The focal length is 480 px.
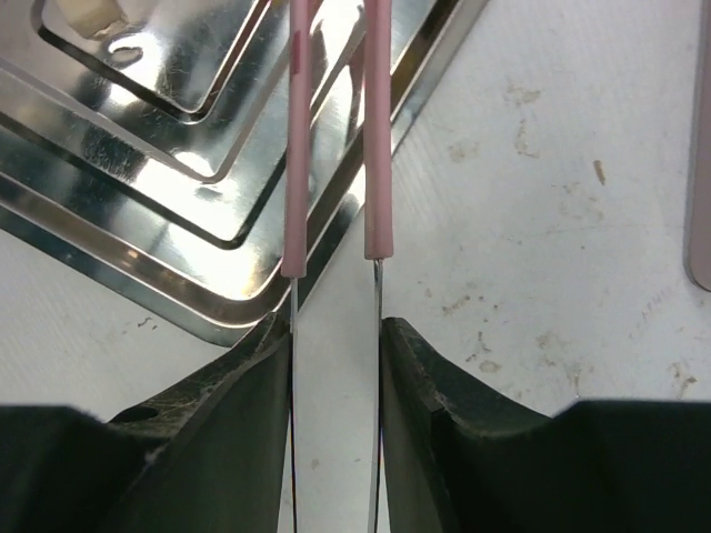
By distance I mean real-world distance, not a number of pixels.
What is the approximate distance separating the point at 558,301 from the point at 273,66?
0.182 m

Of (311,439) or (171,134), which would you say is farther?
(311,439)

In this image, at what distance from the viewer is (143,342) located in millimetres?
243

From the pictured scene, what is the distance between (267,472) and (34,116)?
0.219m

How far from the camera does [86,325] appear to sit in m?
0.240

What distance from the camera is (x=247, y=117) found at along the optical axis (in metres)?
0.226

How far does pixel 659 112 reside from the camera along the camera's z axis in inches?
9.25

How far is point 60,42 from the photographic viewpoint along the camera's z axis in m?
0.215

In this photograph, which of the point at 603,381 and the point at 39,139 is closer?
the point at 39,139

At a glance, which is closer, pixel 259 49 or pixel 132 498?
pixel 132 498

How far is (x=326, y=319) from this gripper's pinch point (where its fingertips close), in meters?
0.097

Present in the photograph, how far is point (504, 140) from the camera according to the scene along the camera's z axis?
0.767ft

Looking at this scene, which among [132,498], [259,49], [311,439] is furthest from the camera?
[311,439]

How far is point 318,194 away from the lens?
9.19 inches

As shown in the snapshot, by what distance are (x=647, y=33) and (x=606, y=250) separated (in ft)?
0.341

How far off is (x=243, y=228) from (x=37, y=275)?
0.349ft

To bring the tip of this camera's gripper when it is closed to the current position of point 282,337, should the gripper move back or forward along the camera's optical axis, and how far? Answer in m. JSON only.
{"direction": "back", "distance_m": 0.030}

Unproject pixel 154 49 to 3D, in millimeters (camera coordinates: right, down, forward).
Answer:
(-92, -100, 218)

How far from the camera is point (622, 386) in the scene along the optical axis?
260 mm

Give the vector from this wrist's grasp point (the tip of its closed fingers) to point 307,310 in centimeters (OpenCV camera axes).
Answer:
(-1.8, 0.4, 9.5)

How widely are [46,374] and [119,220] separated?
91 millimetres

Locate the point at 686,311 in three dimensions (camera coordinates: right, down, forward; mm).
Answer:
(173, 24, 254)

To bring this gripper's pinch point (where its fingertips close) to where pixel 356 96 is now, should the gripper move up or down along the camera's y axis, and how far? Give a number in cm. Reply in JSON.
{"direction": "up", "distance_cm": 9.8}

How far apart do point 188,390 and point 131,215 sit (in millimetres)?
170

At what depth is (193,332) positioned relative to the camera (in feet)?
0.778

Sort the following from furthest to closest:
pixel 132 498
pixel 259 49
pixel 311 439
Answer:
pixel 311 439, pixel 259 49, pixel 132 498

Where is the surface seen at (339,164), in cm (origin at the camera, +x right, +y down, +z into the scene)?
(-0.8, -4.9, 23.1)
